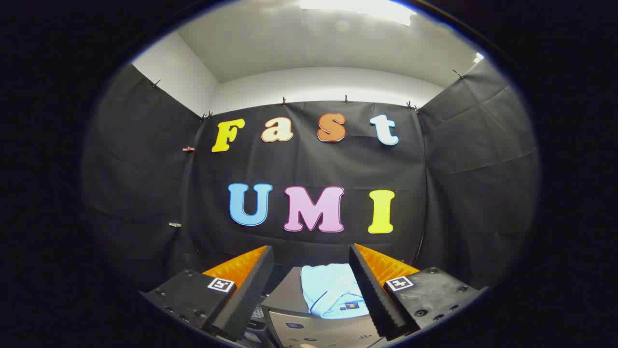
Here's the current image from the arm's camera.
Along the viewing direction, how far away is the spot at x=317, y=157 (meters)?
About 0.979 meters.
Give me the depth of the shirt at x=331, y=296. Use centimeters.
Estimated at 30.0 centimeters.
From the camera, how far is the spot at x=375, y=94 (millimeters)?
I'd say 1609 millimeters.
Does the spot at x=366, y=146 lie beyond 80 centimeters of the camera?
Yes.
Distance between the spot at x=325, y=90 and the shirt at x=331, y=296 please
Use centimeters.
It's about 209.0 centimeters.
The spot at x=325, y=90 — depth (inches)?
I'd say 64.6 inches.
